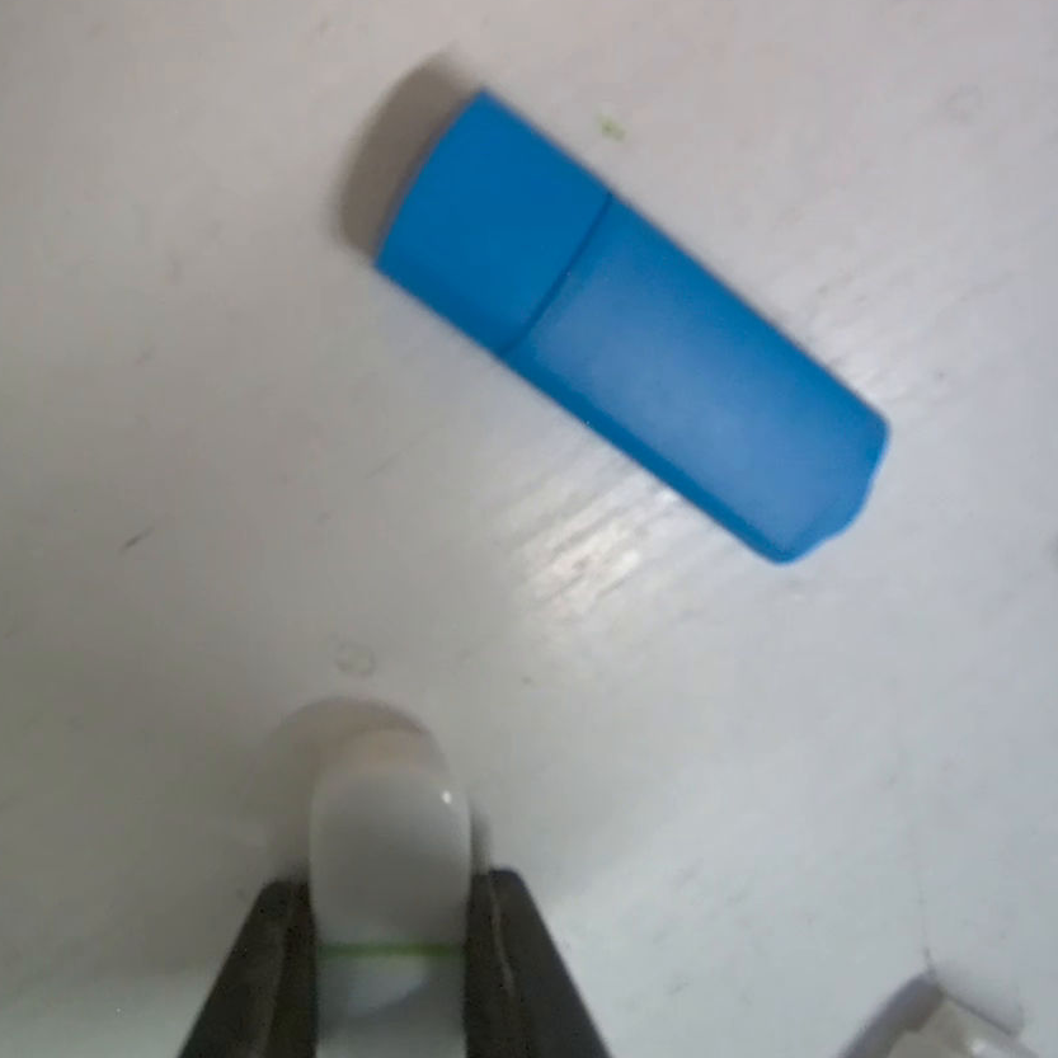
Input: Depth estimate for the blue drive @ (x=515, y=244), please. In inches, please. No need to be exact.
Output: around 3 in
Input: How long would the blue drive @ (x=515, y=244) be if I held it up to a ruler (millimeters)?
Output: around 48 mm
